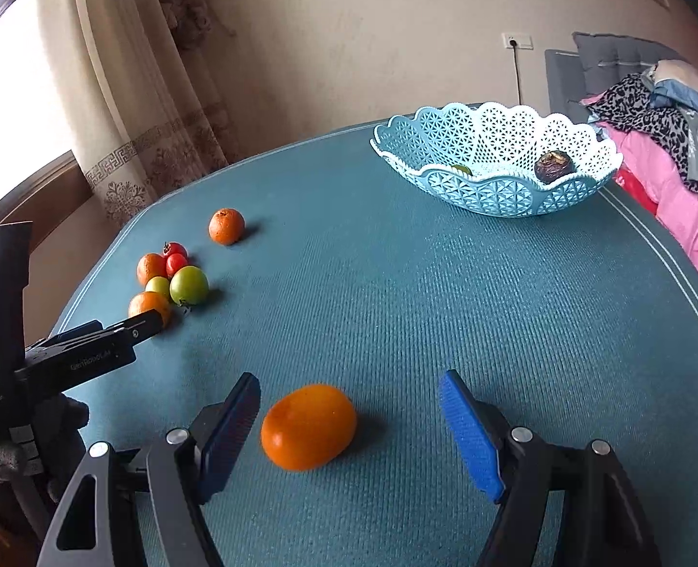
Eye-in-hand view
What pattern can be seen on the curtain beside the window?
The curtain bears a dark geometric key-like border with ornate floral motifs.

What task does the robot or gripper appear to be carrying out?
Picking up fruit

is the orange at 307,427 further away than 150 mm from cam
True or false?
false

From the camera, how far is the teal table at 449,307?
About 165 mm from the camera.

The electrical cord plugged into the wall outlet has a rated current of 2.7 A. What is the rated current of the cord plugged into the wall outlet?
2.7 A

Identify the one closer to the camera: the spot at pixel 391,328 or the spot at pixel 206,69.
The closer one is the spot at pixel 391,328.

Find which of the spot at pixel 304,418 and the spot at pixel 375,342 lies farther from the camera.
The spot at pixel 375,342, it's more distant.

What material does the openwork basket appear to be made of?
Light blue plastic

